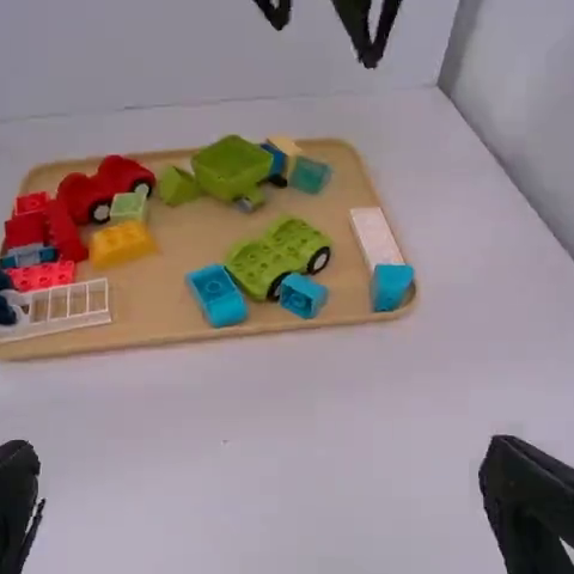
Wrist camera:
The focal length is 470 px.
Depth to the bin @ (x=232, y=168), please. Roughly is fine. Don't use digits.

Four hundred seventy-four millimetres.

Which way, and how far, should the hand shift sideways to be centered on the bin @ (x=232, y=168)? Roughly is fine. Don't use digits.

Thirty millimetres to the left.

